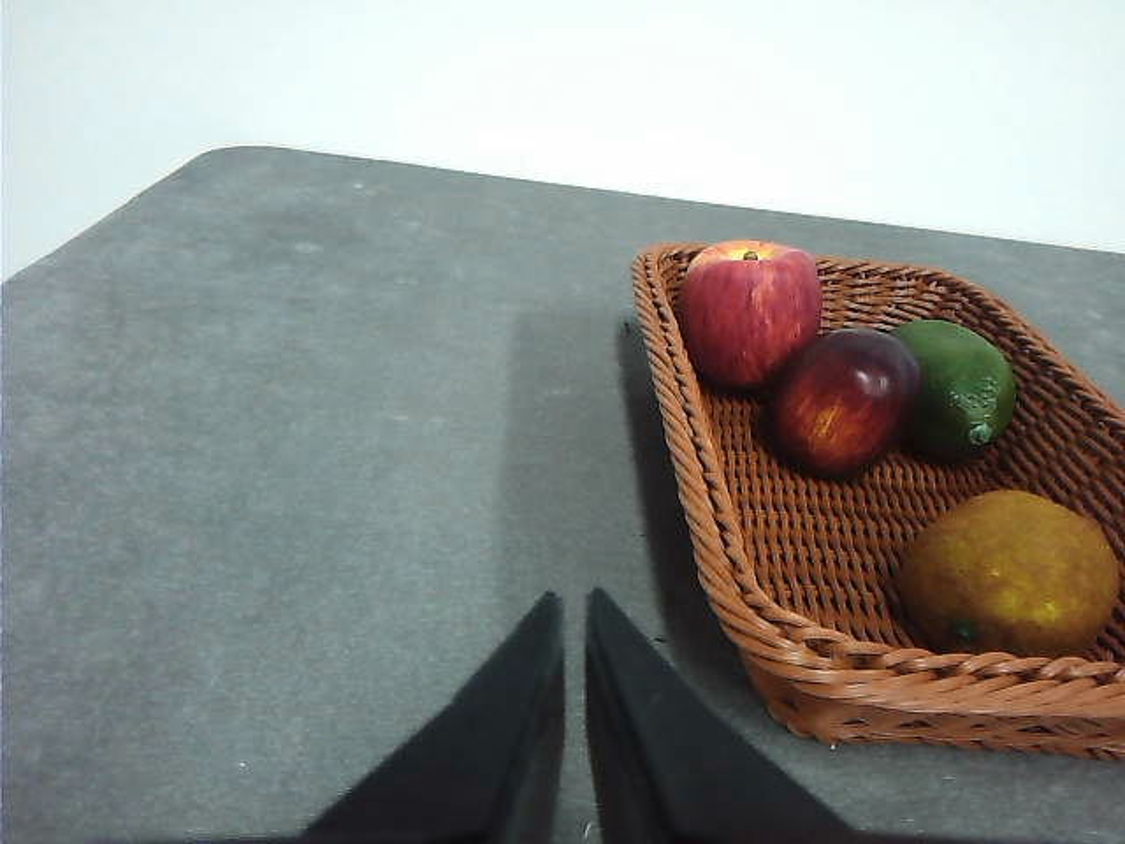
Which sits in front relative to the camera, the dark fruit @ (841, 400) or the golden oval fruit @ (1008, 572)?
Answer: The golden oval fruit.
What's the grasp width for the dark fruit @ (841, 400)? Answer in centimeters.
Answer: 6.8 centimeters.
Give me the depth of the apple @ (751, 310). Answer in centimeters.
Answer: 37.0 centimeters.
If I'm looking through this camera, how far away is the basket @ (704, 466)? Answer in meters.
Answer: 0.262 meters.
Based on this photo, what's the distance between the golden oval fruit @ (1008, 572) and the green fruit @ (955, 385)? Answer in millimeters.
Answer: 122 millimeters.
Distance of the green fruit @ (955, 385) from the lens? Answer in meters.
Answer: 0.351 meters.
